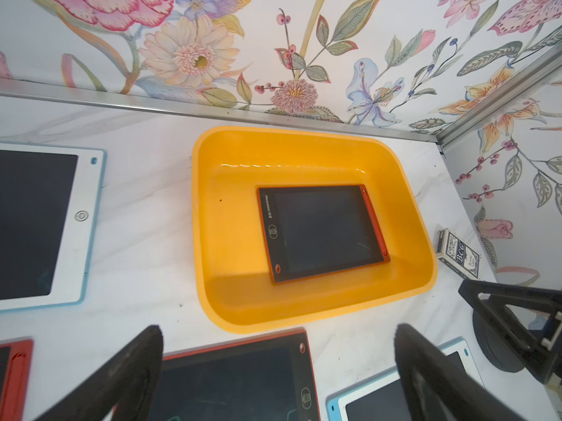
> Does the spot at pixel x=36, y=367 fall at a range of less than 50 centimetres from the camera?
Yes.
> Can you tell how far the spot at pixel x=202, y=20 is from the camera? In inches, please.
Depth: 12.2 inches.
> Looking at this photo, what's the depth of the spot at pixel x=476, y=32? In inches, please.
The camera is 15.5 inches from the spot at pixel x=476, y=32.
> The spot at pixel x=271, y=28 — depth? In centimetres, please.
The spot at pixel x=271, y=28 sits about 33.4 centimetres away.
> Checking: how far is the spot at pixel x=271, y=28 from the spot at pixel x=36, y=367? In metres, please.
About 0.462 metres.
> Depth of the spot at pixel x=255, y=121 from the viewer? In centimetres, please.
It's about 45.6 centimetres away.
